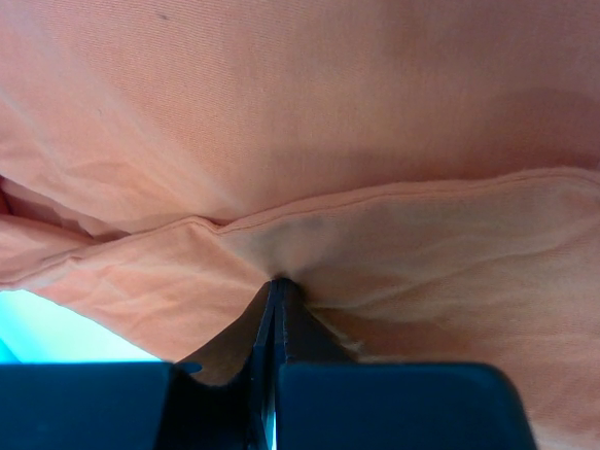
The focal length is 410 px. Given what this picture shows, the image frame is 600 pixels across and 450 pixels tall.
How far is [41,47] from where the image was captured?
0.497 ft

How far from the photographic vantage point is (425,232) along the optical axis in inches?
4.31

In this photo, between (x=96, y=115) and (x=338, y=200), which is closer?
(x=338, y=200)

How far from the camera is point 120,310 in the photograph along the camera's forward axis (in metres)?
0.215

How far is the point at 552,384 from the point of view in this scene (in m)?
0.113

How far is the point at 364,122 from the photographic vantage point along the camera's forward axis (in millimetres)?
107

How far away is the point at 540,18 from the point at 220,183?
10.1 cm

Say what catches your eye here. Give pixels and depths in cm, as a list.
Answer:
- orange t-shirt (292, 119): 11.8 cm

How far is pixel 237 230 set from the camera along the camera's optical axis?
0.143 meters

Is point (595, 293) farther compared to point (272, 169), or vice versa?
point (272, 169)

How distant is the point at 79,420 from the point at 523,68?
3.72 inches

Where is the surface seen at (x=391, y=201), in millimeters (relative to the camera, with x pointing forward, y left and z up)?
(109, -24, 6)

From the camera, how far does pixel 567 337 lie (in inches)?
4.15

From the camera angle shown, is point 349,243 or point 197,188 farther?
point 197,188

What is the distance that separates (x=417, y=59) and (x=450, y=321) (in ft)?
0.246

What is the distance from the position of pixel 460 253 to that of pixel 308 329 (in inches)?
1.83

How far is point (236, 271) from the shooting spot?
6.16 inches

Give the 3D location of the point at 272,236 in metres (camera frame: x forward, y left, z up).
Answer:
(0.135, 0.009, -0.004)
